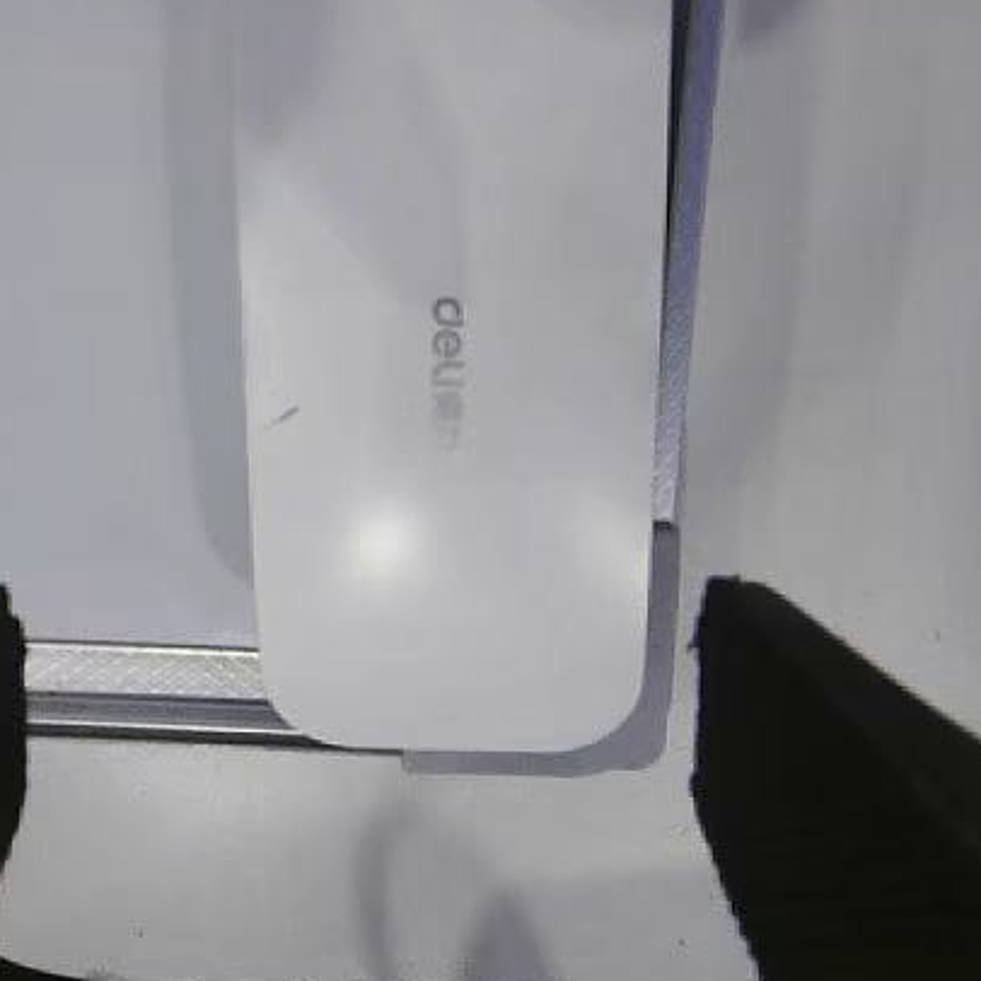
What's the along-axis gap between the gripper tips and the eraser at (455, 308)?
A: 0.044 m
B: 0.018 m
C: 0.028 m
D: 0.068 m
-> D
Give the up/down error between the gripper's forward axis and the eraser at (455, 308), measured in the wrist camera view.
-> 0.014 m up
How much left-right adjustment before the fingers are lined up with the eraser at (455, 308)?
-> 0.017 m right
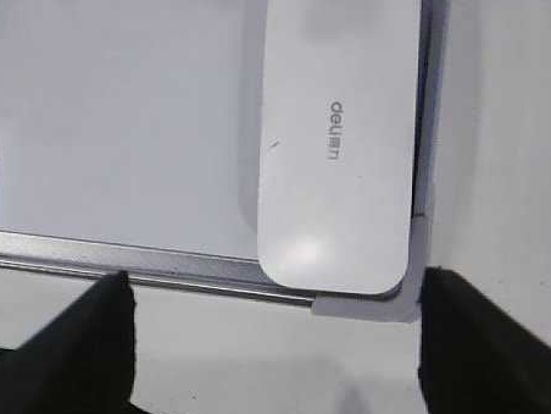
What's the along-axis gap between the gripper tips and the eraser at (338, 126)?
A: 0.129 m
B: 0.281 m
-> A
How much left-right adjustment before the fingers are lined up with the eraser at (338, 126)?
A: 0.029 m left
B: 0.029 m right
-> B
